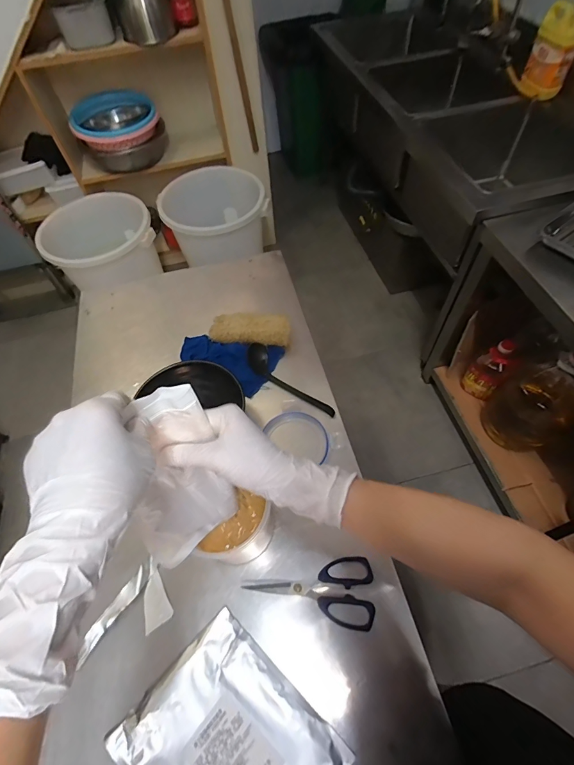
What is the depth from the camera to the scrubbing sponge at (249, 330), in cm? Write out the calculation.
Edges: (211, 325), (290, 331)
True span across the view ~ 16.2 cm
Span in pixels = sqrt((290 - 211)**2 + (331 - 325)**2) = 79 px
Focal length ~ 360 px
Distance from the camera = focal length * true span / span in pixels = 360 * 16.2 / 79 = 73.8 cm
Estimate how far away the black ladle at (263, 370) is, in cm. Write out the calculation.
Edges: (251, 343), (332, 418)
True span across the view ~ 20.7 cm
Span in pixels = sqrt((332 - 251)**2 + (418 - 343)**2) = 110 px
Distance from the camera = focal length * true span / span in pixels = 360 * 20.7 / 110 = 67.7 cm
